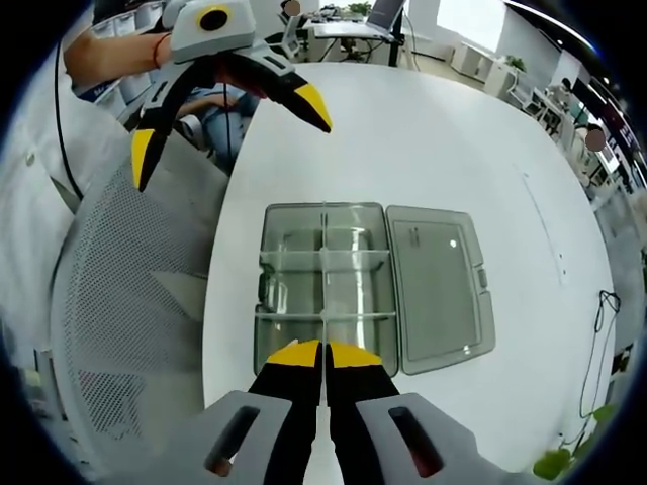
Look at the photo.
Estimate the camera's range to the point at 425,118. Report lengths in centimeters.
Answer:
~35.0 centimeters
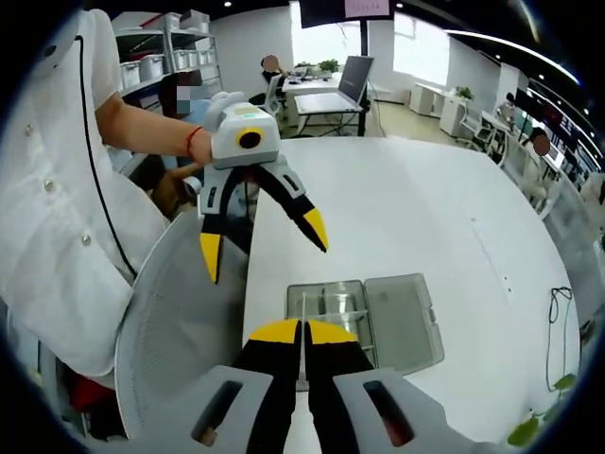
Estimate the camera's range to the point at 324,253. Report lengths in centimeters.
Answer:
~38.3 centimeters
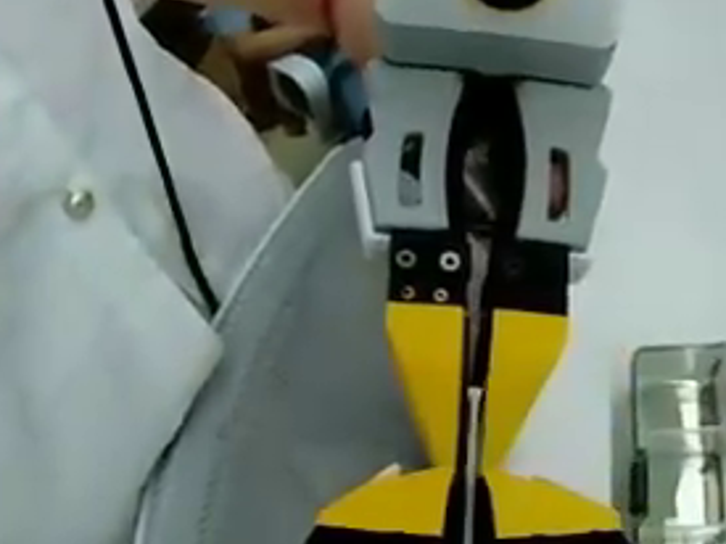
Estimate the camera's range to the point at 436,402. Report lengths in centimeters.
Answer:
~14.4 centimeters
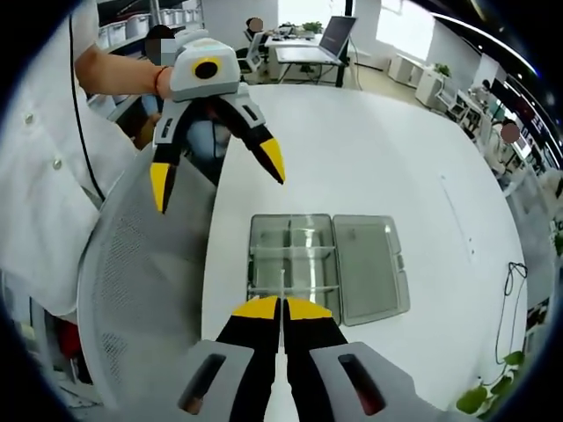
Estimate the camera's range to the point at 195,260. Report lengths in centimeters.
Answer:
~29.1 centimeters
